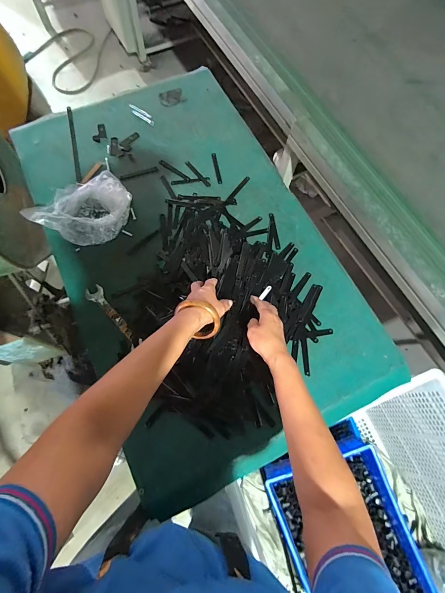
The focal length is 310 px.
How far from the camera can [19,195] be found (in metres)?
0.747

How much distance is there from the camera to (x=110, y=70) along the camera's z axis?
2.144m

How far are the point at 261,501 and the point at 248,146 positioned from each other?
4.125 feet

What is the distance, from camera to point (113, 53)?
2.112 metres

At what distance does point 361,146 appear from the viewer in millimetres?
909

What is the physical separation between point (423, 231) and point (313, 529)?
27.56 inches

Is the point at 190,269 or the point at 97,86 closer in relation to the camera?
the point at 190,269

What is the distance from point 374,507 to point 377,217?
0.942 metres

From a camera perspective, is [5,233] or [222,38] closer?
[5,233]

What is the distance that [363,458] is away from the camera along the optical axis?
3.442 ft

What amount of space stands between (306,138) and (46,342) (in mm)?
1053

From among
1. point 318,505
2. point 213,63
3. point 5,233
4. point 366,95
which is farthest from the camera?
point 213,63

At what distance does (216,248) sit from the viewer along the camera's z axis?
728 mm

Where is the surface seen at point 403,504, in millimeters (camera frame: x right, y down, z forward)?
(701, 806, 1189)

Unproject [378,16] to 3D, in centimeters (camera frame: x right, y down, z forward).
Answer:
(57.1, -102.7, 112.4)

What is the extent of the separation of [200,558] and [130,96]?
1.128 m

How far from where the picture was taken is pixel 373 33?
1.104 m

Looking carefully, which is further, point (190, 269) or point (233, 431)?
point (190, 269)

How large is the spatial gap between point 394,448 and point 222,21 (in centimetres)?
166.8

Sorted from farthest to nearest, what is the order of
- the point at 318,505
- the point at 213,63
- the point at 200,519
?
the point at 213,63, the point at 200,519, the point at 318,505

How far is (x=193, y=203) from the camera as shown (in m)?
0.792

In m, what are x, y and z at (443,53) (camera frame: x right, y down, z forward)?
(0.754, -0.830, 1.047)

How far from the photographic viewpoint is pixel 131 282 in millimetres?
714
